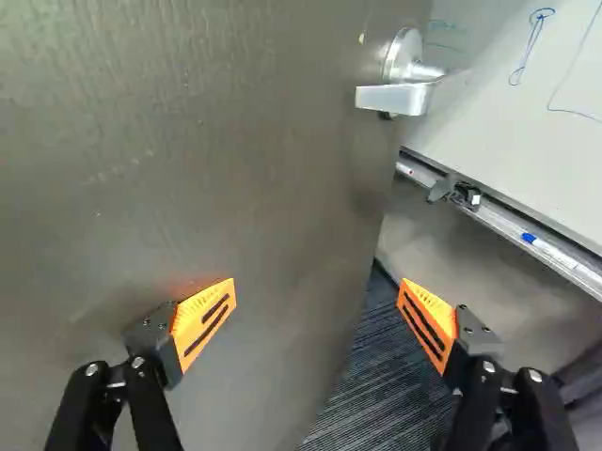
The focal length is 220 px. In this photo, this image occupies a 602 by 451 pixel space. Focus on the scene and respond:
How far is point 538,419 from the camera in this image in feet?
0.265

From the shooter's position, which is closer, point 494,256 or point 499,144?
point 499,144

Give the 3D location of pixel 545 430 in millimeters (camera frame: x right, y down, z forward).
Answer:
(86, 71, 76)

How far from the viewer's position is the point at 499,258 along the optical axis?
762mm

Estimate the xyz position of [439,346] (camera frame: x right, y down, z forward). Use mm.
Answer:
(74, 63, 125)

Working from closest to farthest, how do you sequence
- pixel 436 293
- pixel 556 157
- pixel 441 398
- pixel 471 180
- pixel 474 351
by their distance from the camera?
pixel 474 351 → pixel 556 157 → pixel 471 180 → pixel 441 398 → pixel 436 293

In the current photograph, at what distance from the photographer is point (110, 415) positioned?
10.0cm

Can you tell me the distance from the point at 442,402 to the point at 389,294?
1.648 ft

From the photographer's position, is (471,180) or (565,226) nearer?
(565,226)

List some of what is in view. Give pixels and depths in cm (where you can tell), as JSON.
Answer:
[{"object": "marker tray", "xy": [499, 224], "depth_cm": 59.0}, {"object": "whiteboard", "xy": [508, 122], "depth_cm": 54.6}, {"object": "handle", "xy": [394, 97]}]

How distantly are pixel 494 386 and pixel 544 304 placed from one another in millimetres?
864

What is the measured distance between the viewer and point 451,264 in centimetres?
94.9

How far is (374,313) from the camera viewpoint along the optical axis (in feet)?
3.729

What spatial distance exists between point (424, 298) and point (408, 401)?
96.7 centimetres

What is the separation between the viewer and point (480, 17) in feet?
1.758

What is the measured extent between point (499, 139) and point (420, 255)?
0.638m

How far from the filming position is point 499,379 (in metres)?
0.097

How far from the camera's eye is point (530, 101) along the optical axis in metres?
0.494
